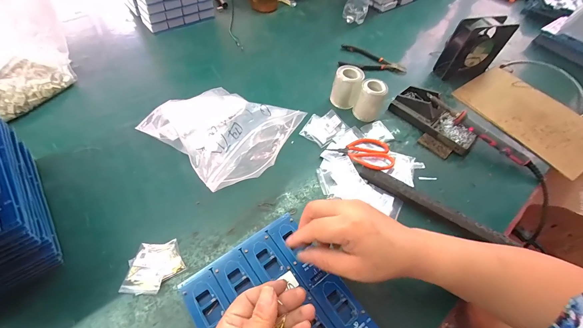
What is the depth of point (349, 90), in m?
0.504
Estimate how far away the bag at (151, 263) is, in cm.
33.0
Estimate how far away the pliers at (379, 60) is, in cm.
63.1
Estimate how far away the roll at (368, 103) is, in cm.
50.4
